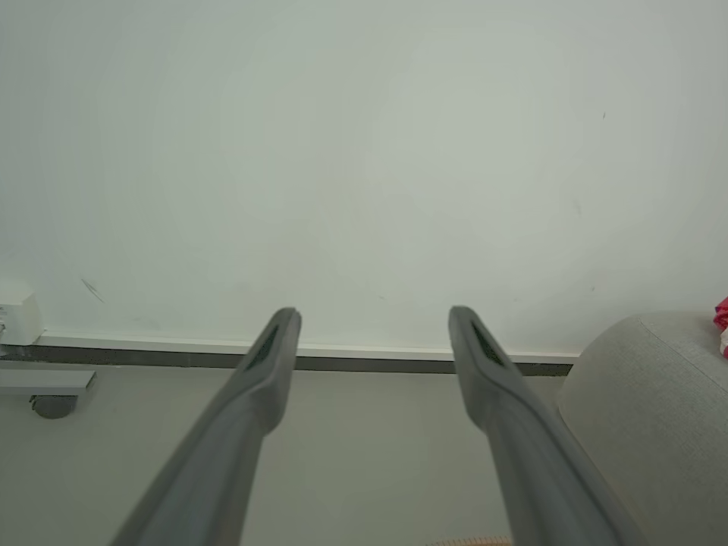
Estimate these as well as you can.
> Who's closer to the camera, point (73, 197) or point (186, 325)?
point (73, 197)
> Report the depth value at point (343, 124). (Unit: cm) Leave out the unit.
59.0
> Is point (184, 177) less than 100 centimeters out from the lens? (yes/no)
Yes.
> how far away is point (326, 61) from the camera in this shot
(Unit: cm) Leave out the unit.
54.8
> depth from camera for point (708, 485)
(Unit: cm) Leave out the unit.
39.9
